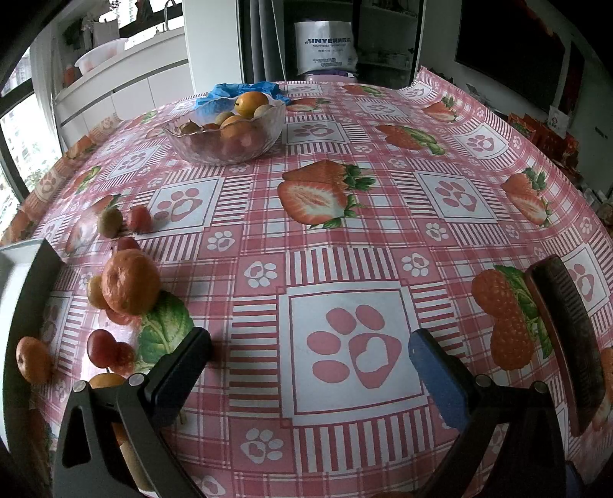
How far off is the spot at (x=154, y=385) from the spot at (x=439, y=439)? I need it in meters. 0.128 m
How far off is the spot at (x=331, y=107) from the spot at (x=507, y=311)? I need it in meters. 0.359 m
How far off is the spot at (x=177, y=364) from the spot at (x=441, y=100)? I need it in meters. 0.542 m
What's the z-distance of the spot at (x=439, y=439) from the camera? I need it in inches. 3.1 in
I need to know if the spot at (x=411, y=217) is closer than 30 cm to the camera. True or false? true
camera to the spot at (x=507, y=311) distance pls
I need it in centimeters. 11.8 cm
